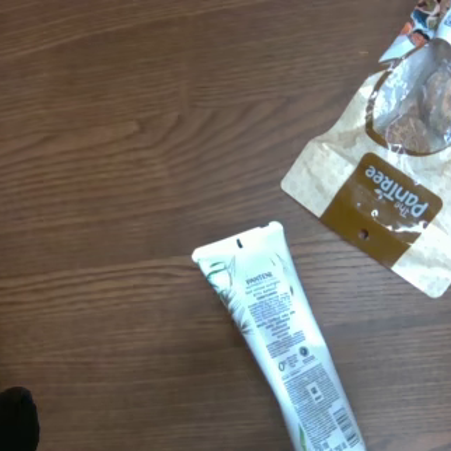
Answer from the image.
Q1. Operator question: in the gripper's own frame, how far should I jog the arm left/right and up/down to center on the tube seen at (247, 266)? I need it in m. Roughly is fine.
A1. 0.02 left and 0.09 down

